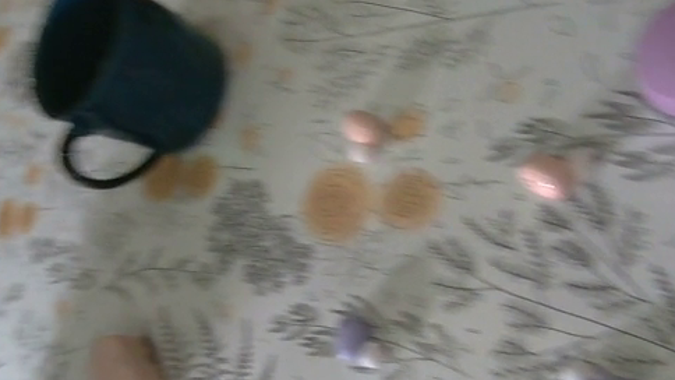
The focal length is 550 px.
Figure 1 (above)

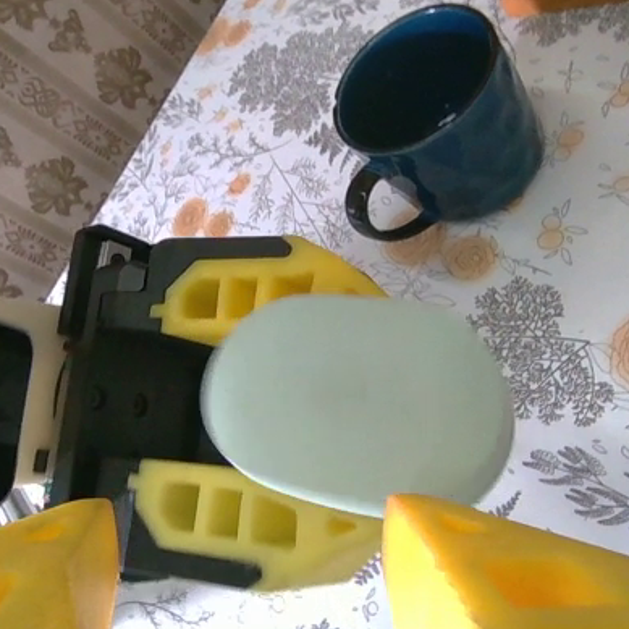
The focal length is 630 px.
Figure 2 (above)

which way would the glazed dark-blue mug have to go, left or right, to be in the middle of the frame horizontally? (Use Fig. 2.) left
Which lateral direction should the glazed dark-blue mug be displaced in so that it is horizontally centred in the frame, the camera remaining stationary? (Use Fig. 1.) right
